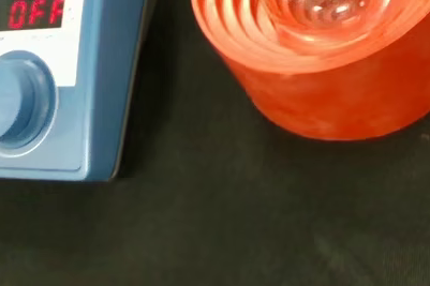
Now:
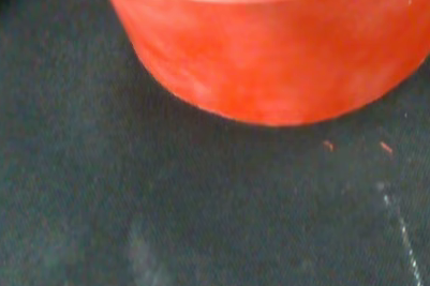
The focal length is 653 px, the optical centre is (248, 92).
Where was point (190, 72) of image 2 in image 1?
[316, 116]
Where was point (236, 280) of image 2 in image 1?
[396, 243]
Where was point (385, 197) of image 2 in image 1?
out of view
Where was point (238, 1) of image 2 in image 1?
[343, 63]
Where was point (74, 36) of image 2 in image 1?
[220, 118]
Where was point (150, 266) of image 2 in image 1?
[335, 252]
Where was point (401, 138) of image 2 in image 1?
out of view
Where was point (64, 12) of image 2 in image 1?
[206, 103]
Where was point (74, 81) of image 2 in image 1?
[233, 148]
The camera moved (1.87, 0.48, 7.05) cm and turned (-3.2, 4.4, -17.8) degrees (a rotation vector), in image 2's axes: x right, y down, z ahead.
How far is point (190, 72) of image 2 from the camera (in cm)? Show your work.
Match in image 1: (316, 116)
Lens distortion: small
Corrected for the turn = (316, 116) rotated by (3.2, -4.4, 17.8) degrees = (261, 92)
Parallax in x = 261 - 190 = 71 px
Pixels from centre = 261 - 248 = 13 px
Depth = (focal length * move right - pixels from centre * move ahead) / parallax = (653 * 1.87 - 13 * 7.05) / 71 = (1221.11 - 91.65) / 71 = 1129.46 / 71 = 15.9 cm
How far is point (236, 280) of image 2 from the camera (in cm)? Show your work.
Match in image 1: (396, 243)
Lens distortion: small
Corrected for the turn = (396, 243) rotated by (3.2, -4.4, 17.8) degrees = (297, 233)
Parallax in x = 297 - 236 = 61 px
Pixels from centre = 297 - 248 = 49 px
Depth = (focal length * move right - pixels from centre * move ahead) / parallax = (653 * 1.87 - 49 * 7.05) / 61 = (1221.11 - 345.45) / 61 = 875.66 / 61 = 14.4 cm
